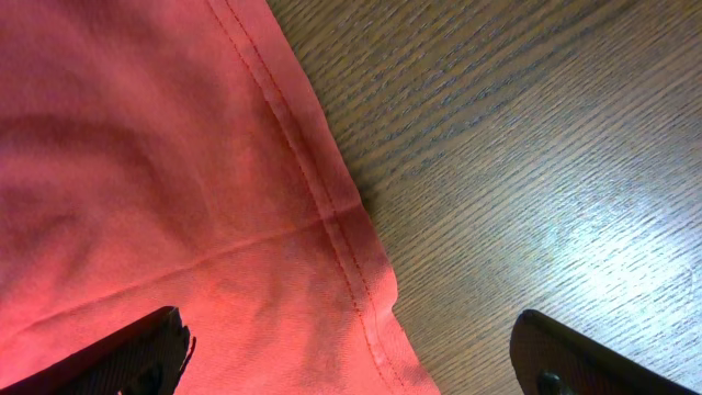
Find the depth of point column 473, row 81.
a: 5 inches
b: 3 inches
a

Give the depth of point column 134, row 155 relative to the camera.
a: 6 inches
b: 16 inches
c: 10 inches
d: 28 inches
a

Report the depth value at point column 518, row 280.
a: 6 inches
b: 3 inches
a

How distant is point column 126, row 64 from point column 606, row 212?
a: 8 inches
b: 12 inches
a

Roughly how far is point column 134, row 155 from point column 459, row 119 in the actual scene?
a: 8 inches
b: 5 inches
b

depth of point column 606, row 212
a: 6 inches
b: 4 inches
a

Give me the depth of point column 451, row 346.
a: 6 inches
b: 3 inches
a

